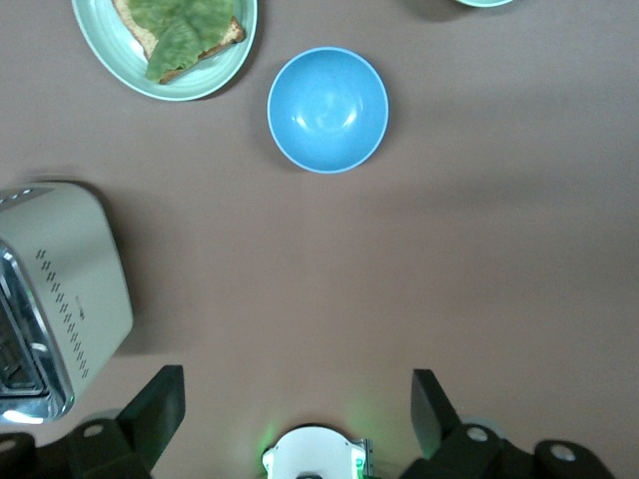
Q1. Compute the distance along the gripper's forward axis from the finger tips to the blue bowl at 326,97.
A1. 32.9 cm

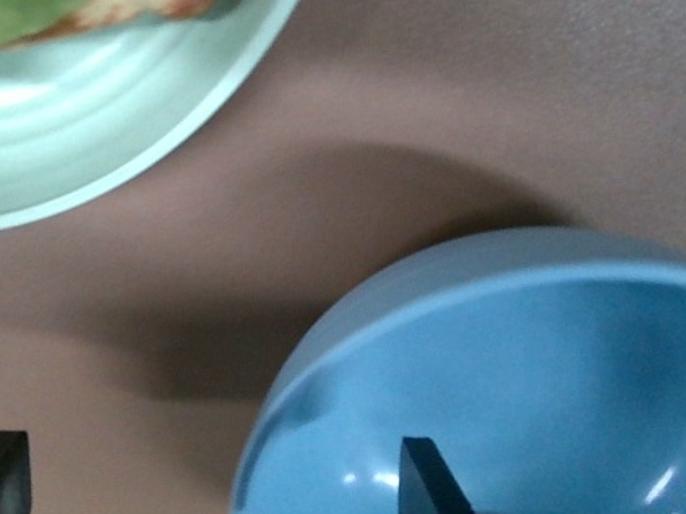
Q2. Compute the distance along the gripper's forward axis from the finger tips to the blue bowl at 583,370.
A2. 1.0 cm

